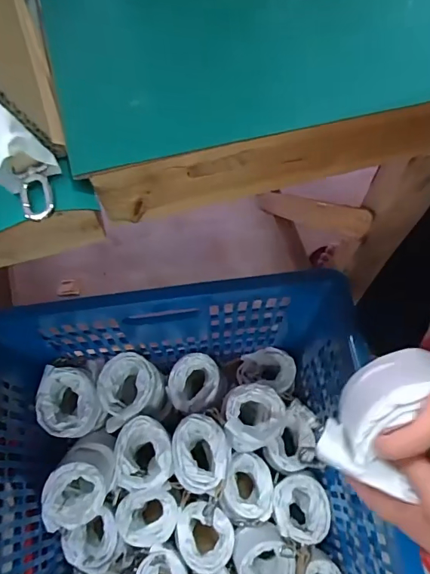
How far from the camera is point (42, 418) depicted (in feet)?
2.165

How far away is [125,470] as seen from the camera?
2.200ft

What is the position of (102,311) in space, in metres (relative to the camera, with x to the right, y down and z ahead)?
(-0.146, 0.032, 0.571)

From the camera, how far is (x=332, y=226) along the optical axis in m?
0.520

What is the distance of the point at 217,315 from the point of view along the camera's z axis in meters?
0.642

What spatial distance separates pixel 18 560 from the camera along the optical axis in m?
0.572

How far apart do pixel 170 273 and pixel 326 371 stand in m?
0.483

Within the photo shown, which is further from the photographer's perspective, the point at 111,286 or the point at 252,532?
the point at 111,286

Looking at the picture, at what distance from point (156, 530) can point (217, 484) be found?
0.158 m

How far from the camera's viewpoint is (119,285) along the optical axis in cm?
99.4

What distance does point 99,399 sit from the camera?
2.311ft

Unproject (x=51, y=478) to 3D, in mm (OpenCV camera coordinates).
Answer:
(-239, 280, 648)

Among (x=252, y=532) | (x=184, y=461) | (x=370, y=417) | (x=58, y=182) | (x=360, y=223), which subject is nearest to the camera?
(x=58, y=182)

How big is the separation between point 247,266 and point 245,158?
75.2 centimetres

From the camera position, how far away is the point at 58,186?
25.4cm

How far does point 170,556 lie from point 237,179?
2.139 ft

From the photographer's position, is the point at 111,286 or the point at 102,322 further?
the point at 111,286

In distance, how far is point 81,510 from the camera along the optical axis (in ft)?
2.184

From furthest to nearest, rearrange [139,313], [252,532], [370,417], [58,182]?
[252,532], [139,313], [370,417], [58,182]

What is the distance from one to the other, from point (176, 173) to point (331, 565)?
0.687 m

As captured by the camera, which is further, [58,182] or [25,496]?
[25,496]

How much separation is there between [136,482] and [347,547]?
32.6 cm

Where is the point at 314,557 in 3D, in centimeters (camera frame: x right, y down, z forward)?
(15.7, 42.7, 69.9)
